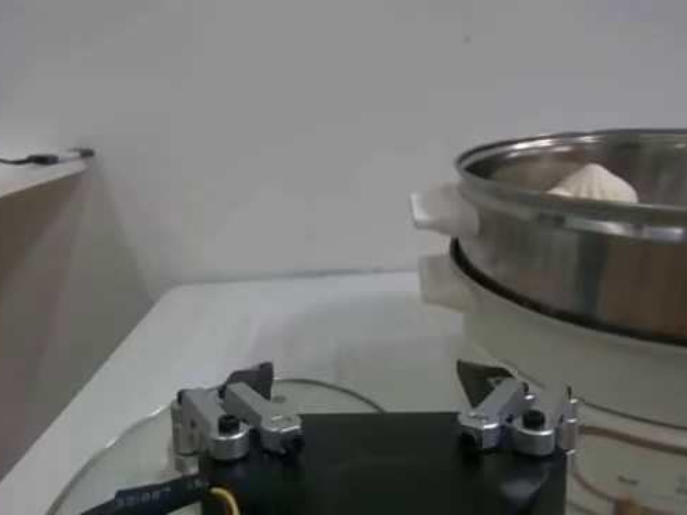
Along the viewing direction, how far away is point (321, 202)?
~68.8 cm

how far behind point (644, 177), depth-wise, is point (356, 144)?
~22.2 cm

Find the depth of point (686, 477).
~25.5 cm

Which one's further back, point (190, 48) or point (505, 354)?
Point (190, 48)

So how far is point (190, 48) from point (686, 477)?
~67.5 cm

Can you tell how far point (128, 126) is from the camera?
~65.7 cm

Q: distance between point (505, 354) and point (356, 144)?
~41.8 cm

